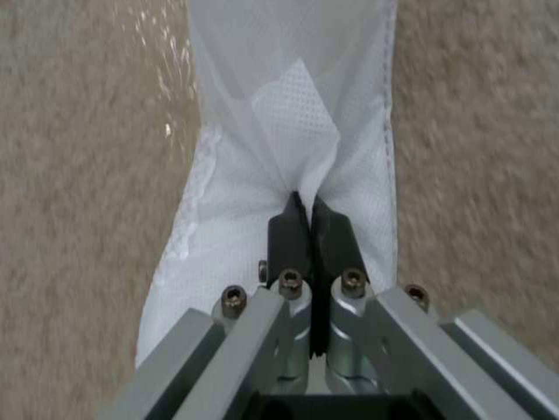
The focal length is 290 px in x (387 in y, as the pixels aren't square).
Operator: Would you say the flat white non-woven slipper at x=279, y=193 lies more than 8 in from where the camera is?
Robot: No
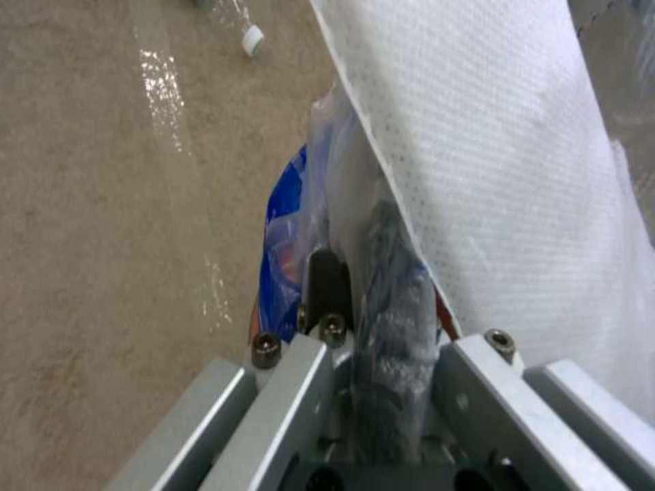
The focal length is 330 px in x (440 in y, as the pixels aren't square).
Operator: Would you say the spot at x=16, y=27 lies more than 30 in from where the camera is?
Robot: No
